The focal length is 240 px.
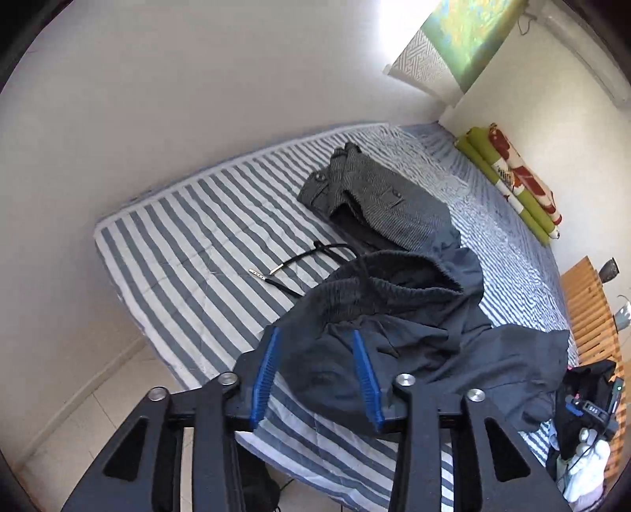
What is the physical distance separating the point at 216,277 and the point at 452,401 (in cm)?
25.9

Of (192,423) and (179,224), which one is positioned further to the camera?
(179,224)

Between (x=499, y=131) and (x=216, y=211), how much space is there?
154.5cm

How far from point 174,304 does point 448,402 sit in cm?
25.8

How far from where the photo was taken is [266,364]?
0.085 m

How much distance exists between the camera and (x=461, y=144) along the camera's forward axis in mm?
1163

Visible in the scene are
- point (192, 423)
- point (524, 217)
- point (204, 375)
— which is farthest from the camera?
point (524, 217)

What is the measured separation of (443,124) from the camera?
1452 mm

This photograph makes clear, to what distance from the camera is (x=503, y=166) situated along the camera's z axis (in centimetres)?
103.1

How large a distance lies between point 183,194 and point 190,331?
0.207 meters

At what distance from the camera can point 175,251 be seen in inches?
10.26

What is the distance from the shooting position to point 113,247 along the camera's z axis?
22.7cm

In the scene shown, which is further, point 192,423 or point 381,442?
point 381,442

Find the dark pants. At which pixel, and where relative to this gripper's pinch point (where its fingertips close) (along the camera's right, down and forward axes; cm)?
[414,339], offset (10.0, 3.8, 9.9)

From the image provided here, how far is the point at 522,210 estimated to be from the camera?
1.066 meters

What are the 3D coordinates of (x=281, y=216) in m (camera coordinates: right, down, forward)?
(-0.052, -0.077, 0.350)

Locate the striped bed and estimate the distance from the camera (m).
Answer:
(189, 221), 0.291 m

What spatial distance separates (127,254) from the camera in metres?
0.233

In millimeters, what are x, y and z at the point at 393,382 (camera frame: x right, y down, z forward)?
(26, 38, 73)
